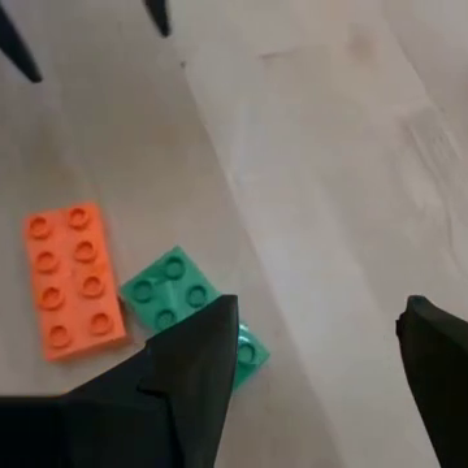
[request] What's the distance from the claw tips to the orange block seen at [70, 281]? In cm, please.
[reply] 11.8
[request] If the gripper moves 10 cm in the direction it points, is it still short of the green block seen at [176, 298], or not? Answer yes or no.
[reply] no
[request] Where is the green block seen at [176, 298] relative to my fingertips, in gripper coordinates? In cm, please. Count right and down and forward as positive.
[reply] (-5.5, 3.1, 6.3)
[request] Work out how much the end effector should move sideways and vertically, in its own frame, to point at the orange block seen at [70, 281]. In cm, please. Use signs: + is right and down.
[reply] (-9.8, 2.3)
